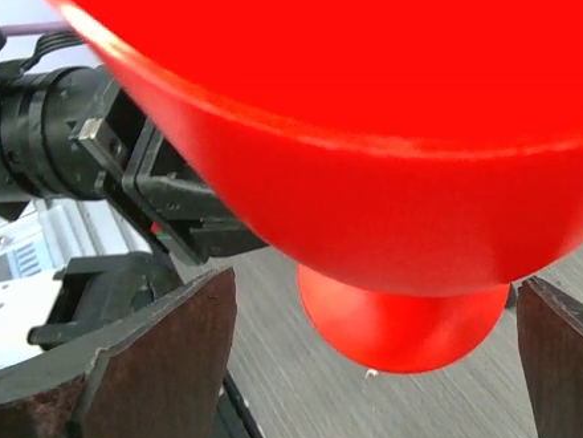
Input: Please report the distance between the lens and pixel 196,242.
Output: about 241 millimetres
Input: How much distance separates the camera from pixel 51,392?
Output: about 78 millimetres
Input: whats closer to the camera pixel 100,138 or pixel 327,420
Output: pixel 100,138
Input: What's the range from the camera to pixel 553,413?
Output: about 111 millimetres
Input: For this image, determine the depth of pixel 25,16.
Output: about 574 millimetres
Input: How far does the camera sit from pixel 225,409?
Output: about 468 millimetres
